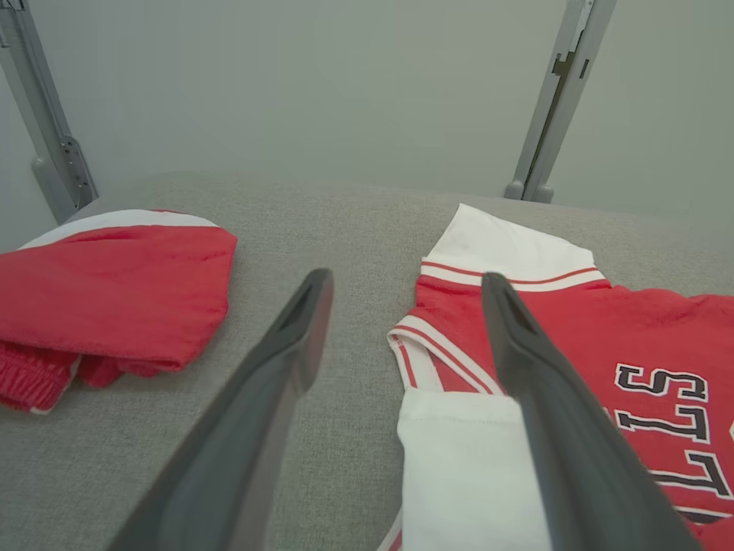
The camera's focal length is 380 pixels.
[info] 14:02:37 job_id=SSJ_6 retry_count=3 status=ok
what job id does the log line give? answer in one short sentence the job id is SSJ_6.
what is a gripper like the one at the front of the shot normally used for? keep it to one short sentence it's used to grasp and move objects.
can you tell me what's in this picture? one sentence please two gripper fingers reach over a grey fabric-like surface with a folded red and white garment on the left and a red and white one with lettering on the right, in front of a pale wall or panel.
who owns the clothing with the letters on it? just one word unknown
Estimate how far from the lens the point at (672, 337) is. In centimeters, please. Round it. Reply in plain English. Along the camera's viewing axis, the point at (672, 337) is 28 centimeters out.
